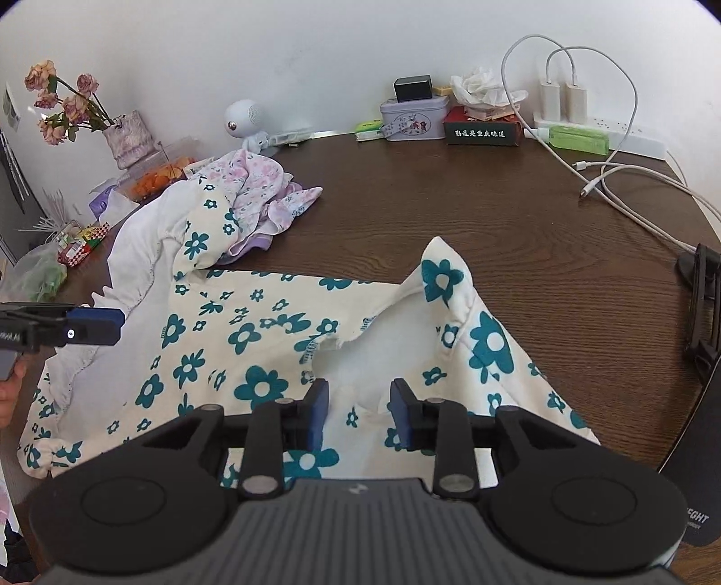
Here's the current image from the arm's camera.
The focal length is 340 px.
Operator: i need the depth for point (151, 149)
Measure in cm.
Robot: 79.4 cm
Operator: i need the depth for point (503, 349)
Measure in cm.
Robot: 16.4 cm
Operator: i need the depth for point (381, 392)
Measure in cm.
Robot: 19.1 cm
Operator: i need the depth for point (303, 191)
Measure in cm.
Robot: 40.8 cm
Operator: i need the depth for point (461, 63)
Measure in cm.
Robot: 41.8 cm
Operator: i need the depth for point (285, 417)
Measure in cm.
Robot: 9.0 cm
